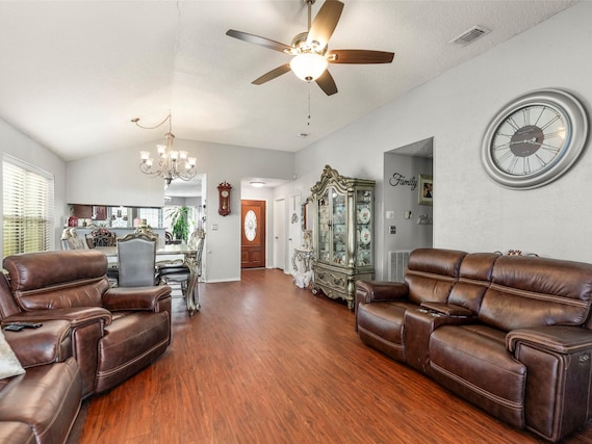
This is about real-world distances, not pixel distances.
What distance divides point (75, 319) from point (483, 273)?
3.31 metres

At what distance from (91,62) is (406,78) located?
3.42 m

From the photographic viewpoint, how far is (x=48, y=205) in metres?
5.16

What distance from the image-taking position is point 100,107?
3.85 meters

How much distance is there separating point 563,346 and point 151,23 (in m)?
3.72

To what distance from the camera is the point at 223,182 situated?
6.62 m

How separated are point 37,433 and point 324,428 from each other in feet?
4.82

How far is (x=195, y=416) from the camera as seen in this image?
202cm

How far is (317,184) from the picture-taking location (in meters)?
5.39

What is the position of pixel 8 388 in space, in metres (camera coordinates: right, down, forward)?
(-1.46, 0.84, 1.53)

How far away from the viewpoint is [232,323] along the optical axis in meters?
3.84

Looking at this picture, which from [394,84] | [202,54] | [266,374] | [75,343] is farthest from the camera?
[394,84]

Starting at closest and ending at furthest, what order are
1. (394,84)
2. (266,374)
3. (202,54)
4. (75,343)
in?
(75,343), (266,374), (202,54), (394,84)

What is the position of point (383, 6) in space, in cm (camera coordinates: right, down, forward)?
(72, -177, 243)

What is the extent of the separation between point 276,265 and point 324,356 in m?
5.72

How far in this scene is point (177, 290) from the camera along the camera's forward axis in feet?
19.1

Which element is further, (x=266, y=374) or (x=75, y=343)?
(x=266, y=374)

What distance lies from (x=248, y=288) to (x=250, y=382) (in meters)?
3.53

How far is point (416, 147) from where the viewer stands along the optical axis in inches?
163

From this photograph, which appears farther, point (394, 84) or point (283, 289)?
point (283, 289)

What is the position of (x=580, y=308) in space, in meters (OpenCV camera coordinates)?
(1.95, 0.59, 2.00)

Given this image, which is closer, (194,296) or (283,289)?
(194,296)

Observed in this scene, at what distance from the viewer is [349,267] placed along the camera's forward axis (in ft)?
14.8
